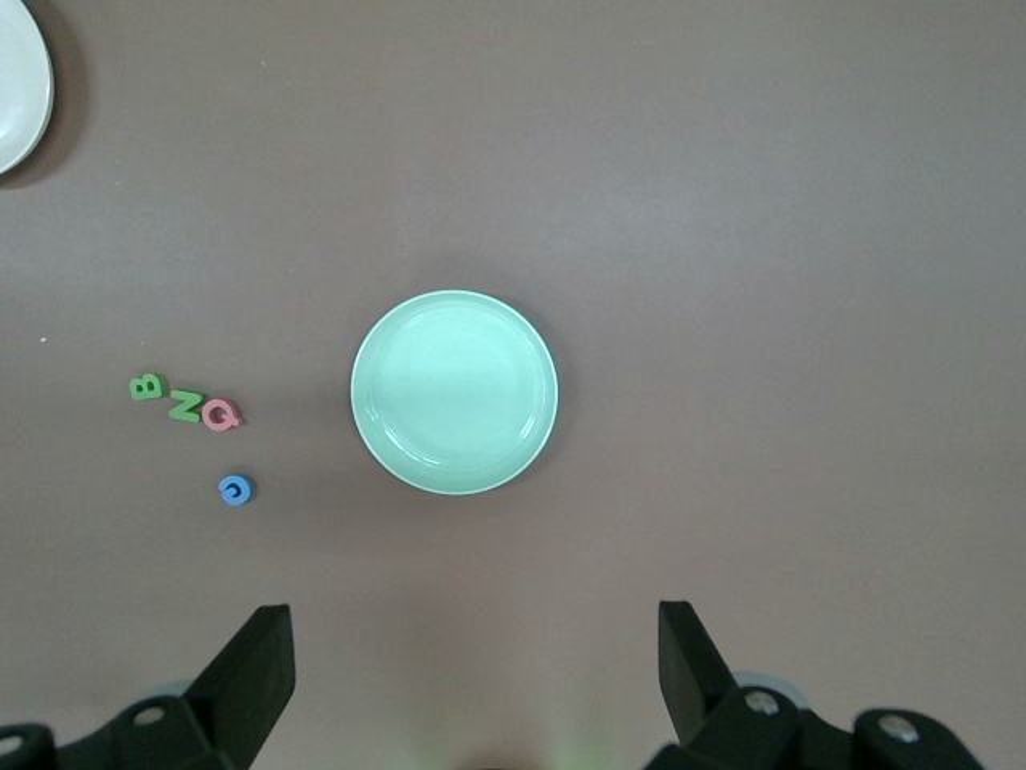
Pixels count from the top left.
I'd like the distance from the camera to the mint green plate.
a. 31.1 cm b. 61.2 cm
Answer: b
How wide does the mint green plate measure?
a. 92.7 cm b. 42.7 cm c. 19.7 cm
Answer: c
